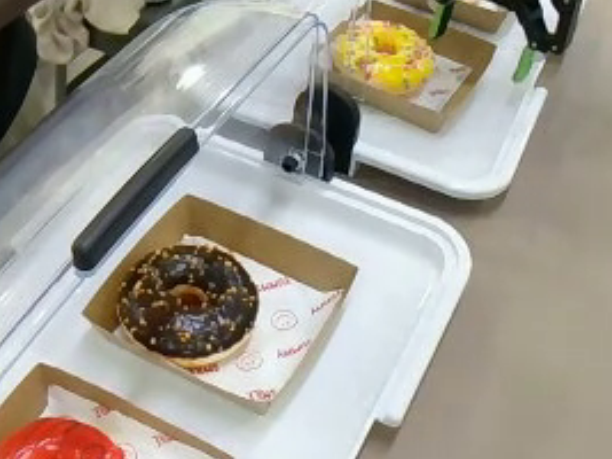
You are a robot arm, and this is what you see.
The physical width of the chocolate donut at pixel (189, 299) comes out to 3.4 inches.
The camera is separated from the chocolate donut at pixel (189, 299) by 21.1 inches.
